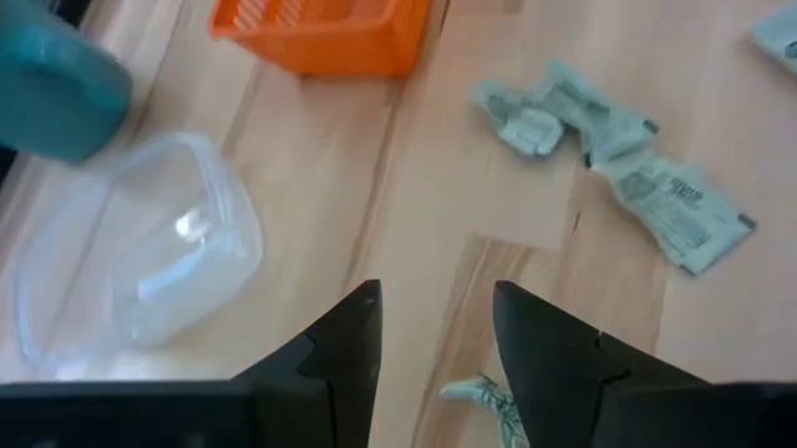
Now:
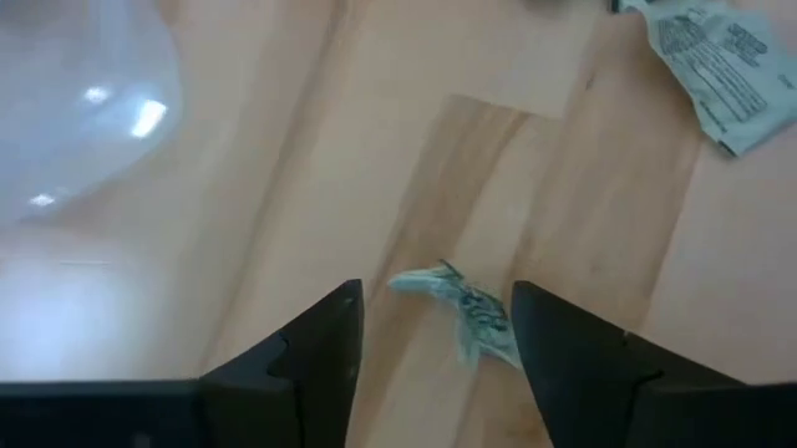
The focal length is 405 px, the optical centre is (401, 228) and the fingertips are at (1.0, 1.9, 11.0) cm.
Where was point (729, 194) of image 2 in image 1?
[695, 306]
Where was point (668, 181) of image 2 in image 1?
[647, 297]
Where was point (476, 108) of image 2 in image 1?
[493, 244]
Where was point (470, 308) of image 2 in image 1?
[506, 410]
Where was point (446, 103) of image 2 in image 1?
[469, 240]
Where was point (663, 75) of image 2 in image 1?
[630, 215]
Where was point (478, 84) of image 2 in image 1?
[492, 225]
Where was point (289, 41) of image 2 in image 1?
[343, 192]
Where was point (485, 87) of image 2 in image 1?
[496, 227]
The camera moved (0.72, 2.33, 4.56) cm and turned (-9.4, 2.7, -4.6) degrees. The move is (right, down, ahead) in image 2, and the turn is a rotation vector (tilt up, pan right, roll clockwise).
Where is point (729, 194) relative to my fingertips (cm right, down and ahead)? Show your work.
Same point in image 1: (695, 306)
Lens distortion: small
With the camera's turn undone = (695, 306) rotated by (9.4, -2.7, 4.6) degrees = (657, 259)
Parallax in x = 657 − 729 = -72 px
Pixels from centre = 657 − 401 = 256 px
Depth = (focal length × move right − pixels from centre × move ahead) / parallax = (405 × 0.72 − 256 × 4.56) / (-72) = (291.6 − 1167.36) / (-72) = -875.76 / (-72) = 12.2 cm
Right of the camera = (x − centre x) × depth / focal length = (729 − 401) × 12.2 / 405 = 9.9 cm
Down from the camera = (y − centre y) × depth / focal length = (194 − 228) × 12.2 / 405 = -1.0 cm
Offset = (right, down, depth) − fingertips = (9.9, -1.0, 12.2) − (1.0, 1.9, 11.0) = (8.9, -2.9, 1.2) cm
Is that point where the fingertips would close? no
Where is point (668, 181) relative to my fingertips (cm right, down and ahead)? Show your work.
Same point in image 1: (647, 297)
Lens distortion: small
With the camera's turn undone = (647, 297) rotated by (9.4, -2.7, 4.6) degrees = (614, 247)
Parallax in y = 247 − 181 = 66 px
Pixels from centre = 247 − 228 = 19 px
Depth = (focal length × move down − pixels from centre × move ahead) / parallax = (405 × 2.33 − 19 × 4.56) / 66 = (943.65 − 86.64) / 66 = 857.01 / 66 = 13.0 cm
Right of the camera = (x − centre x) × depth / focal length = (668 − 401) × 13.0 / 405 = 8.6 cm
Down from the camera = (y − centre y) × depth / focal length = (181 − 228) × 13.0 / 405 = -1.5 cm
Offset = (right, down, depth) − fingertips = (8.6, -1.5, 13.0) − (1.0, 1.9, 11.0) = (7.6, -3.4, 2.0) cm
Is that point where the fingertips would close? no
